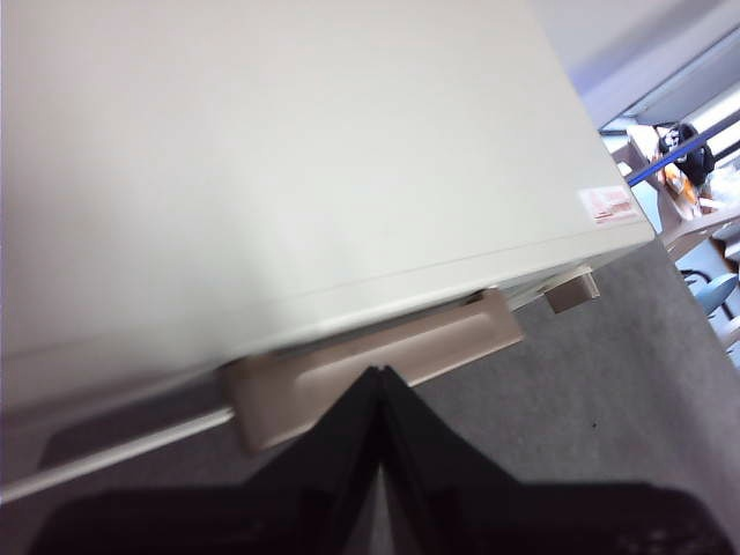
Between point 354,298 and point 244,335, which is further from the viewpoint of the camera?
point 354,298

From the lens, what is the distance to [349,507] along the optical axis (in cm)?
8.6

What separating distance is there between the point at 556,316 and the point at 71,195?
0.519 metres

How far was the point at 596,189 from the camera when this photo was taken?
0.991ft

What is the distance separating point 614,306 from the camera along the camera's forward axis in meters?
0.646

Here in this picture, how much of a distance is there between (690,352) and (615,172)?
48.8cm

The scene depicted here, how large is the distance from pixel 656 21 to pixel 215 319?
112.5 cm

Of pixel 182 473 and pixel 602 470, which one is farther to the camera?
pixel 602 470

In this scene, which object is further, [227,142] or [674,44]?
[674,44]

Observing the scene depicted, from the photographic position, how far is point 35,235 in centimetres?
13.3

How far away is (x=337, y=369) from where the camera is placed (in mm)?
178

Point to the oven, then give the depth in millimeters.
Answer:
[289,162], 189 millimeters

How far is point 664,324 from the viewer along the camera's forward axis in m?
0.692

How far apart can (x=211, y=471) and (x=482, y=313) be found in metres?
0.204

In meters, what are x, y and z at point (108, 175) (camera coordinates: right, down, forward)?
(-0.077, -0.029, 0.150)

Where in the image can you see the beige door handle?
[382,357]

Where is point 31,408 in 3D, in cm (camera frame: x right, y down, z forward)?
(-7.9, 3.0, 11.9)

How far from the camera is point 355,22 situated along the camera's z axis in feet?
0.806

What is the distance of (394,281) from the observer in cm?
19.2
